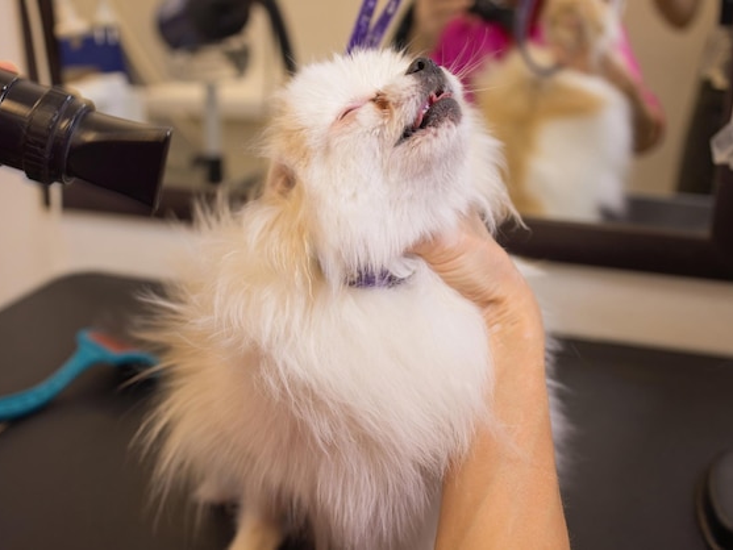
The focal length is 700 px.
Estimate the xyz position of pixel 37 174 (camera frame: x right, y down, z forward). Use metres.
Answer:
(-0.22, -0.07, 0.47)

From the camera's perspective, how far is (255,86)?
3.71ft

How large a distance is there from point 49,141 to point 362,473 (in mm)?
316

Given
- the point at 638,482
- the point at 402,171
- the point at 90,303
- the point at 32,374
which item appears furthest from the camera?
the point at 90,303

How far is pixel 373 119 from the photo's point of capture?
1.66 ft

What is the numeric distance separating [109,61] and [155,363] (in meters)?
0.58

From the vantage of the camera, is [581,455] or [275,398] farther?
[581,455]

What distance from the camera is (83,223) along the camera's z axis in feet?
3.85

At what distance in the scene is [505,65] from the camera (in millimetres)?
1003

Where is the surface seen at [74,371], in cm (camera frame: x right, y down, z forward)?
(-35, 12, 84)

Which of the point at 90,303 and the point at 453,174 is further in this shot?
the point at 90,303

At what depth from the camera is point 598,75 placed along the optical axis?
975mm

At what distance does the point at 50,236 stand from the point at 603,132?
0.92m

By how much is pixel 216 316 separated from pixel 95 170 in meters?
0.14

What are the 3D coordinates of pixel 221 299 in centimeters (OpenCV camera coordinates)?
(-11, 2, 54)

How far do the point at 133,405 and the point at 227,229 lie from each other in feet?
0.99

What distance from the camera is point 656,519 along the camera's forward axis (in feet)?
2.12

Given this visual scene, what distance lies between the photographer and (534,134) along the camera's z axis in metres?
0.99

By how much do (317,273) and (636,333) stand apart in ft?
2.06

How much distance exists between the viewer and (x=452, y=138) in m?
0.52

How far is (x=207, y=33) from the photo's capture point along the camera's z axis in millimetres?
1101

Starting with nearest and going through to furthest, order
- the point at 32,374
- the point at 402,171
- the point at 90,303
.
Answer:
the point at 402,171, the point at 32,374, the point at 90,303
